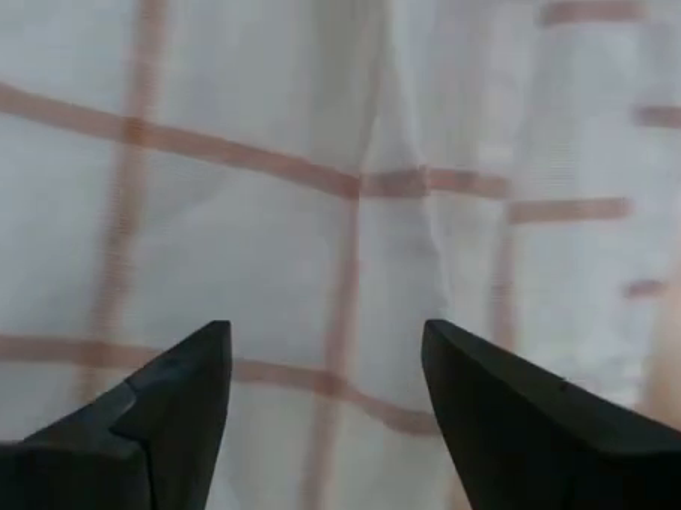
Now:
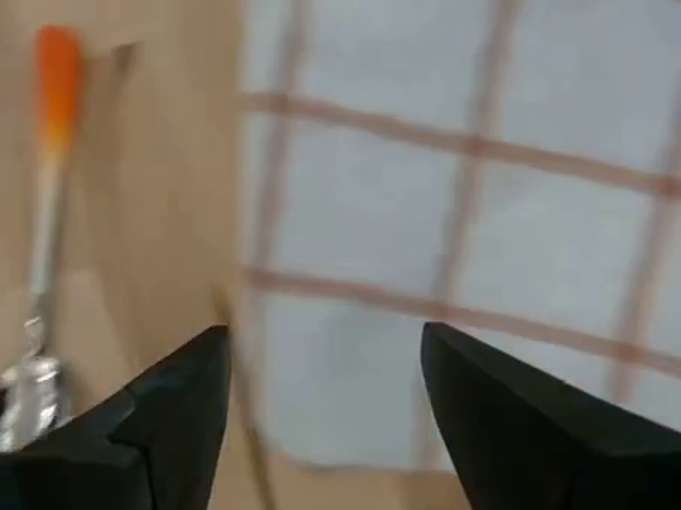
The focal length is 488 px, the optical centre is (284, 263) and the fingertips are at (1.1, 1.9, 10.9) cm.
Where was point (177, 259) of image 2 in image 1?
out of view
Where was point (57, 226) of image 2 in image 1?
out of view
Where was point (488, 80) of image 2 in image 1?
[146, 43]
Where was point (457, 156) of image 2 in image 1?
[110, 143]
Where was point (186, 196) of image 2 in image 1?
out of view
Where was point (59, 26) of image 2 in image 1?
out of view
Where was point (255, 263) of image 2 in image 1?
out of view
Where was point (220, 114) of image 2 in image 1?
out of view
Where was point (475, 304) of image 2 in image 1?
[147, 340]
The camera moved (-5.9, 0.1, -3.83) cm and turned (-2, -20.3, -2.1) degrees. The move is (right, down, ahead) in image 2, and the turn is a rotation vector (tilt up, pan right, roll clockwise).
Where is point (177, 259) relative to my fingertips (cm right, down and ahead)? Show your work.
Match in image 1: out of view, so can't triangulate
Depth ~ 18.0 cm
Right of the camera = (x - centre x) * depth / focal length = (177 - 284) * 18.0 / 488 = -3.9 cm
Down from the camera = (y - centre y) * depth / focal length = (259 - 263) * 18.0 / 488 = -0.1 cm
Offset = (right, down, depth) - fingertips = (-3.9, -0.1, 18.0) - (1.1, 1.9, 10.9) = (-5.0, -2.0, 7.1) cm
Between the fingers? no
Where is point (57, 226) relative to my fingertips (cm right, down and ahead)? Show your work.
Match in image 1: out of view, so can't triangulate
Depth ~ 18.0 cm
Right of the camera = (x - centre x) * depth / focal length = (57 - 284) * 18.0 / 488 = -8.4 cm
Down from the camera = (y - centre y) * depth / focal length = (226 - 263) * 18.0 / 488 = -1.4 cm
Offset = (right, down, depth) - fingertips = (-8.4, -1.4, 18.0) - (1.1, 1.9, 10.9) = (-9.5, -3.3, 7.1) cm
Between the fingers? no
